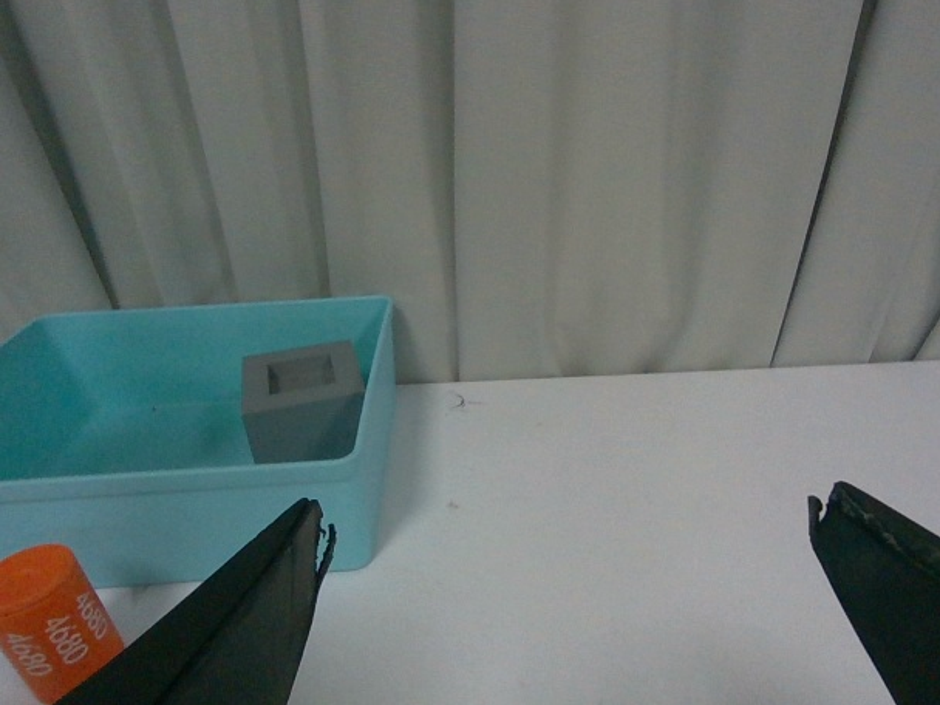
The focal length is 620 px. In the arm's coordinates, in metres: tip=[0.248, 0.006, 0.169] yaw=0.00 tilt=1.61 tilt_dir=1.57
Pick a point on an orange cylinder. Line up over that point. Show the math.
Orange cylinder: pixel (59, 636)
Going straight down, the gripper lands: below the image
Gap right in the image ≈ -0.242 m
Gap up in the image ≈ 0.136 m
Image right, in the arm's axes = (cos(yaw), sin(yaw)) = (cos(0.00), sin(0.00)) = (1.000, 0.000)
Image up, in the arm's axes = (-sin(yaw), cos(yaw)) = (0.000, 1.000)
Move = gap right * image right + gap up * image up = -0.242 * (1.000, 0.000) + 0.136 * (0.000, 1.000) = (-0.242, 0.136) m
Target = tip + move = (0.248, 0.006) + (-0.242, 0.136) = (0.006, 0.142) m
Distance to move = sqrt((-0.242)^2 + 0.136^2) = 0.278 m
Lined up before moving (within 0.02 m)? 0.278 >= 0.02, so no
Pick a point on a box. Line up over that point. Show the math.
Box: pixel (135, 489)
Going straight down, the gripper lands: below the image
Gap right in the image ≈ -0.224 m
Gap up in the image ≈ 0.201 m
Image right, in the arm's axes = (cos(yaw), sin(yaw)) = (cos(0.00), sin(0.00)) = (1.000, 0.000)
Image up, in the arm's axes = (-sin(yaw), cos(yaw)) = (0.000, 1.000)
Move = gap right * image right + gap up * image up = -0.224 * (1.000, 0.000) + 0.201 * (0.000, 1.000) = (-0.224, 0.201) m
Target = tip + move = (0.248, 0.006) + (-0.224, 0.201) = (0.024, 0.207) m
Distance to move = sqrt((-0.224)^2 + 0.201^2) = 0.301 m
Lined up before moving (within 0.02 m)? 0.301 >= 0.02, so no
